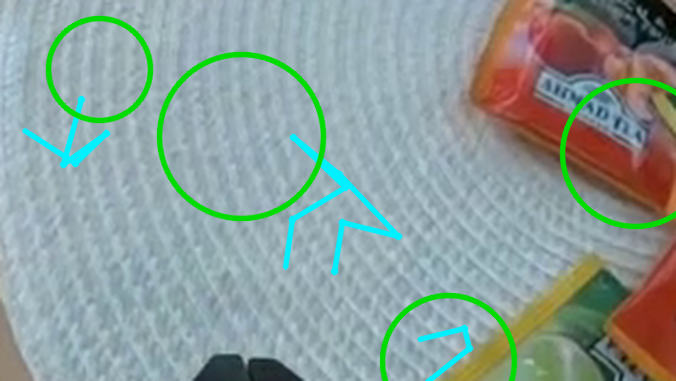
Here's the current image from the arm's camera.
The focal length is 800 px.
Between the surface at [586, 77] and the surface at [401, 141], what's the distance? 2.2 in.
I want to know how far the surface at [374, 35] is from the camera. 9.0 in.
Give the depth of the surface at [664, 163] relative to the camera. 8.9 in.
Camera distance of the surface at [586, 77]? 9.2 in.
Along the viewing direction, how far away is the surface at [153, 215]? 7.3 in.
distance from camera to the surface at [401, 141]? 8.4 in.
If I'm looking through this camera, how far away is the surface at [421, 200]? 8.1 in.
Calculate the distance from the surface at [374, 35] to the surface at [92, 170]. 3.5 in.
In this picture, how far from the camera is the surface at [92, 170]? 7.3 in.
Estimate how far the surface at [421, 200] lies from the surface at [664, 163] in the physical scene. 2.6 in.
